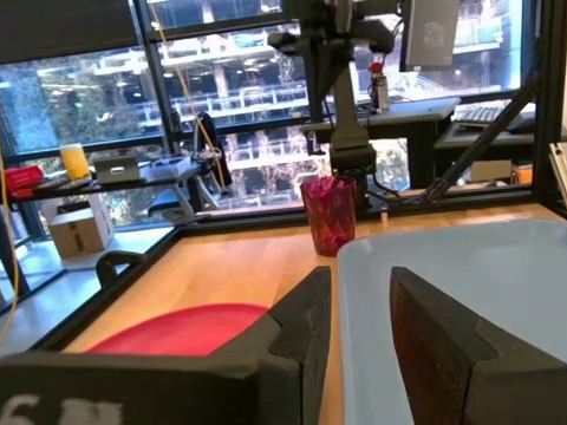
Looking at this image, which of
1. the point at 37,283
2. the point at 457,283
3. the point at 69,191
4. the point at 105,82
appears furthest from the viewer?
the point at 105,82

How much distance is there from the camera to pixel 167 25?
3040mm

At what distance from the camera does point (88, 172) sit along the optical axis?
6.493 feet

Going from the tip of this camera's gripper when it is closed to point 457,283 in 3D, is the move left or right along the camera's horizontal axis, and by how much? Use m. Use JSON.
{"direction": "right", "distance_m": 0.200}

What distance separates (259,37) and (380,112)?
6.799 ft

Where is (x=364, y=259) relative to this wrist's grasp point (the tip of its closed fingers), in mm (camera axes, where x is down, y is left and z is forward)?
(51, -102, 463)

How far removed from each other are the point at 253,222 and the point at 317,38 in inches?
15.58

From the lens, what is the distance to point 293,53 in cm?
57.5

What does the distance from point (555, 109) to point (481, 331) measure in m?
0.746

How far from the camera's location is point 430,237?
22.97 inches

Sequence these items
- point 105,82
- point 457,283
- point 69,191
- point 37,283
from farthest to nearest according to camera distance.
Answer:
point 105,82
point 37,283
point 69,191
point 457,283

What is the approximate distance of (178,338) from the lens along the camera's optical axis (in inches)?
17.65

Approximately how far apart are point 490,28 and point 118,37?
2.817 metres

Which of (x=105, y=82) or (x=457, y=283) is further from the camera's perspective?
(x=105, y=82)

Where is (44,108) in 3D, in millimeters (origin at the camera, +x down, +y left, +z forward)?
(-853, 1940, 3327)

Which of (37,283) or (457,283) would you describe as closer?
(457,283)

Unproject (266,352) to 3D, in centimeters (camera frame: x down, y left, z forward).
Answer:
(2.2, 0.3, 6.0)

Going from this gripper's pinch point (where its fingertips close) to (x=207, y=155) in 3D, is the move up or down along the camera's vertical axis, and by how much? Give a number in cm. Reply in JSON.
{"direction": "up", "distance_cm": 36.1}

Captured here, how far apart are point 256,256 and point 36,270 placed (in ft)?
9.078

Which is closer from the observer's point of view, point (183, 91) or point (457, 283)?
point (457, 283)

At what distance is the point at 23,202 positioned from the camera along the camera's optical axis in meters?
1.918

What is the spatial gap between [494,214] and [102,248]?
8.608 feet

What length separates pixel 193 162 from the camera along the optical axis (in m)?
2.099

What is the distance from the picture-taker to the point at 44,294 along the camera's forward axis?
2.696 m

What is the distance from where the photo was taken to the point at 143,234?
2927 mm

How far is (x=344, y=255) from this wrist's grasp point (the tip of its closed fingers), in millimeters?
459

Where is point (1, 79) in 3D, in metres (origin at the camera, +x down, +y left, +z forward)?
(-1.066, 2.246, 3.308)
